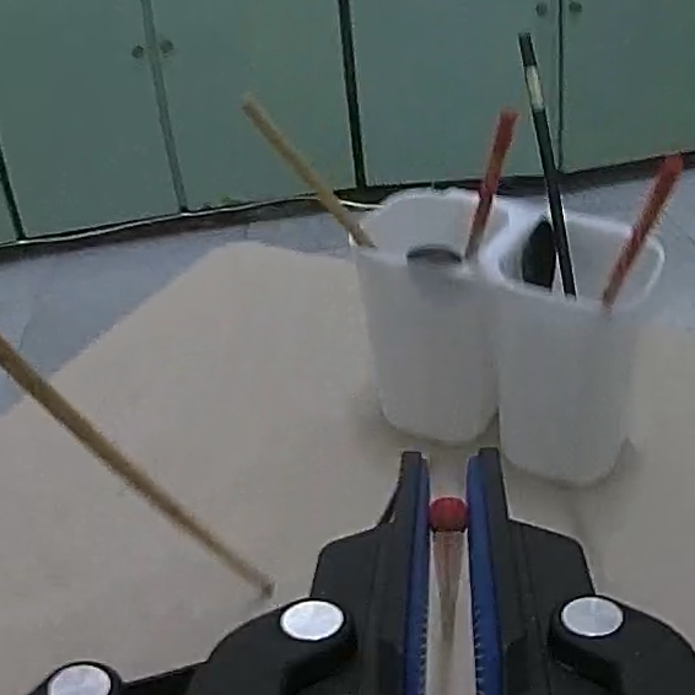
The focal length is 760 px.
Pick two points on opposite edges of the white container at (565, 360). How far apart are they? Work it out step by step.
Physical size ≈ 13.7 cm
Edge pixels: (528, 470), (584, 216)
Apparent size = sqrt((584 - 528)^2 + (470 - 216)^2) = 260 px
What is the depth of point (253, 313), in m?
0.544
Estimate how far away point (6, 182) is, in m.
1.601
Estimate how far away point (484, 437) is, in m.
0.419
